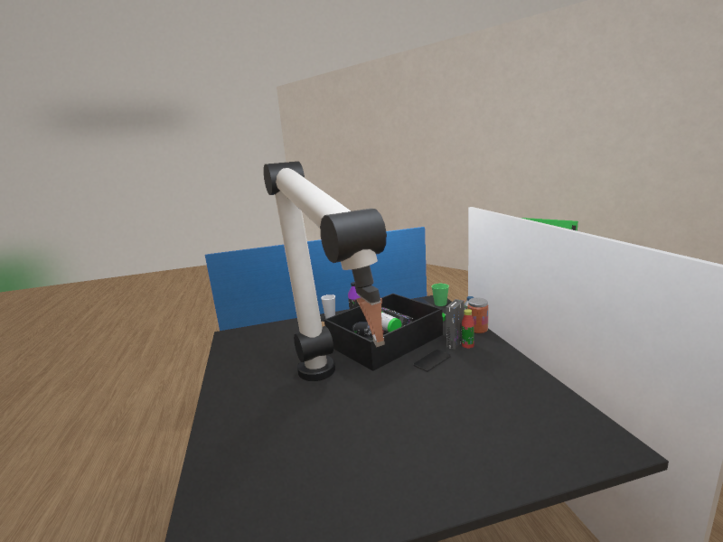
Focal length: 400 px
The bottle near (467, 330) lies at roughly 1.57 meters from the camera.
Between the cup near (329, 305) and the spot at pixel (547, 368), the one that lies farther from the camera is the cup near (329, 305).
Along the camera's viewing axis, the spot at pixel (475, 247) is 2.08 meters out.
In the depth comparison of the spot at pixel (705, 458) and the spot at pixel (354, 311), the closer one is the spot at pixel (705, 458).
Looking through the camera, the spot at pixel (414, 413) is about 1.23 meters away.
Seen from the camera, the spot at pixel (366, 291) lies at a depth of 0.86 meters.
From the viewpoint of this photo, the spot at pixel (267, 249) is 2.11 meters away.
